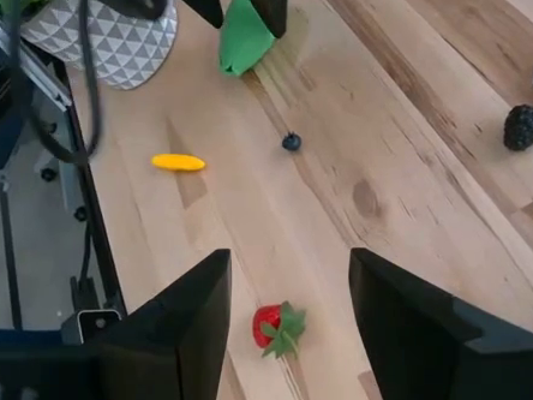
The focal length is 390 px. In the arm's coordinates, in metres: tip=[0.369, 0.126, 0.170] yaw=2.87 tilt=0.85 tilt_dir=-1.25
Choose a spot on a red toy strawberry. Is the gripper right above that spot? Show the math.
Red toy strawberry: pixel (275, 327)
Going straight down, the gripper lands at: (421, 297)
Error right in the image ≈ -0.091 m
Error up in the image ≈ -0.018 m
Image right, in the arm's axes = (cos(yaw), sin(yaw)) = (cos(2.87), sin(2.87)) = (-0.963, 0.268)
Image up, in the arm's axes = (-sin(yaw), cos(yaw)) = (-0.268, -0.963)
Move = error right · image right + error up · image up = -0.091 · (-0.963, 0.268) + (-0.018) · (-0.268, -0.963) = (0.092, -0.007) m
Goal = tip + move = (0.369, 0.126) + (0.092, -0.007) = (0.461, 0.119) m
Length of the move = √(0.092² + (-0.007)²) = 0.092 m
Lined up (within 0.02 m)? 0.092 ≥ 0.02, so no
